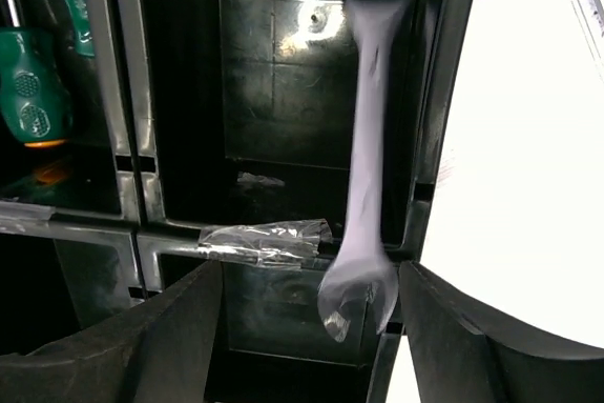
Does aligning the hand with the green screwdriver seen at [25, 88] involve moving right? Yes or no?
No

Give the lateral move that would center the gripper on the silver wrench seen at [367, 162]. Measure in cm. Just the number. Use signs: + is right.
2.3

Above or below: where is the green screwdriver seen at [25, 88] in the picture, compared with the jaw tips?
Above

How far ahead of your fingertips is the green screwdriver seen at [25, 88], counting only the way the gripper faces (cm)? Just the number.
10.4

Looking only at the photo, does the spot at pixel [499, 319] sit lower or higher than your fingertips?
Lower

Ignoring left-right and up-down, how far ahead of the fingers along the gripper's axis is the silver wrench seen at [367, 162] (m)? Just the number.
0.037

